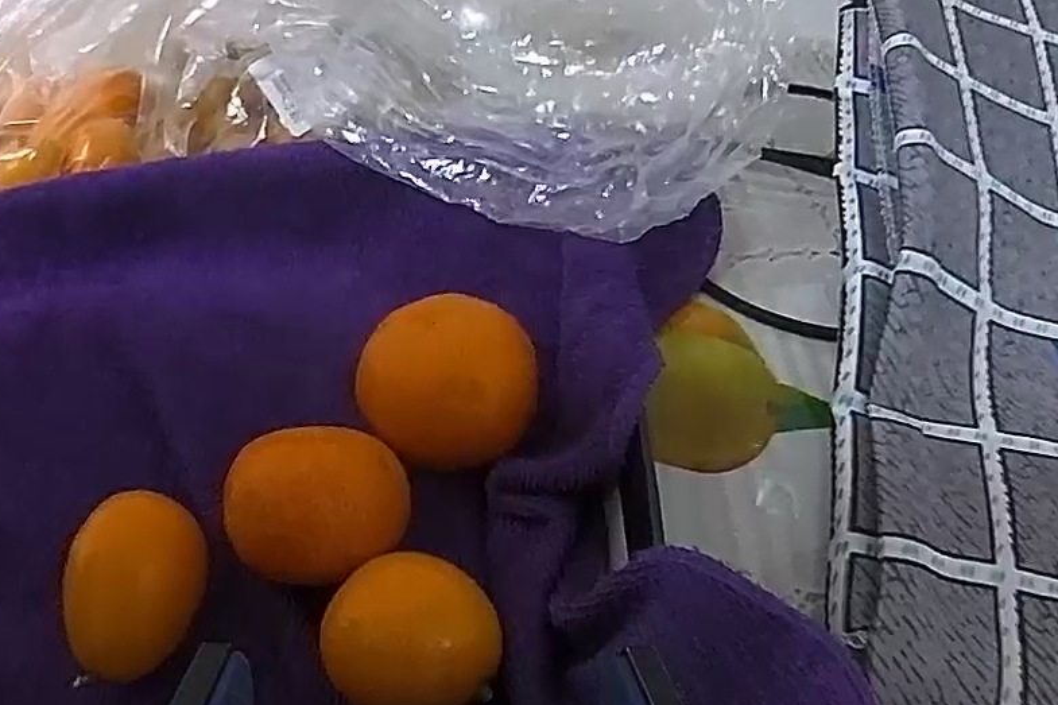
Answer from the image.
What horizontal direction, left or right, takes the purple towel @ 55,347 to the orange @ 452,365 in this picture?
right
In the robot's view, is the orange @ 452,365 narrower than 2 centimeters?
no
